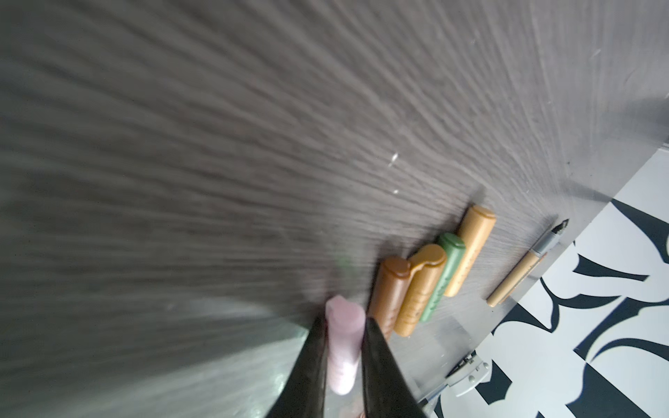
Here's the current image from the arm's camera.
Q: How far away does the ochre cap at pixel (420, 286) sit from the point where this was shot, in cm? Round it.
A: Approximately 11 centimeters.
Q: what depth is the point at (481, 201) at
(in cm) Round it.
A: Approximately 12 centimeters.
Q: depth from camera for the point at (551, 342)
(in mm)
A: Approximately 591 millimeters.
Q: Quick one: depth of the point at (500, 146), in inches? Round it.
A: Approximately 4 inches.
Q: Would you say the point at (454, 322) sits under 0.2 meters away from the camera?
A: Nope.
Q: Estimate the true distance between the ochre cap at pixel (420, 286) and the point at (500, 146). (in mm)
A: Approximately 67 millimeters.
